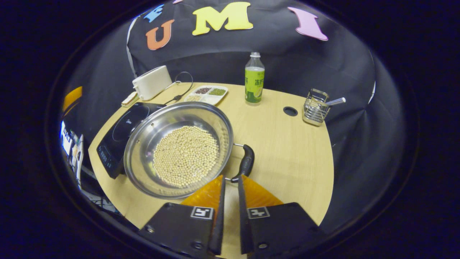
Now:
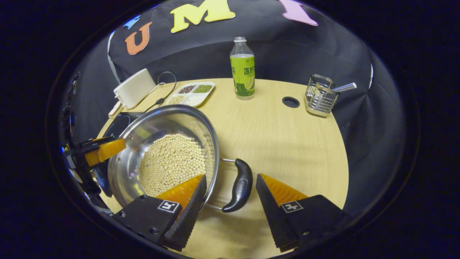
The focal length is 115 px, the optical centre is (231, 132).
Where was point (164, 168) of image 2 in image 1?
[180, 153]
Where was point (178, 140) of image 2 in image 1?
[194, 131]
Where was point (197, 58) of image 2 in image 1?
[214, 63]
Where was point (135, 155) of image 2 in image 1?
[153, 140]
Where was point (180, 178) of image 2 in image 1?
[194, 162]
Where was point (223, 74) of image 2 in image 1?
[236, 81]
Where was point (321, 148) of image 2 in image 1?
[311, 150]
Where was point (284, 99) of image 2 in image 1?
[285, 108]
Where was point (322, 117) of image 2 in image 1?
[315, 126]
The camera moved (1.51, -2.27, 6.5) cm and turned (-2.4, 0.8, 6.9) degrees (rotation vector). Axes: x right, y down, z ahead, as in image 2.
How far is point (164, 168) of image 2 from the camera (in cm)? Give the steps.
Match in image 1: (180, 153)
Lens distortion: too large to triangulate
Estimated depth: about 21.3 cm
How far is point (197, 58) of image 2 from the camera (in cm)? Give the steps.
Match in image 1: (214, 63)
Lens distortion: too large to triangulate
Estimated depth: about 46.2 cm
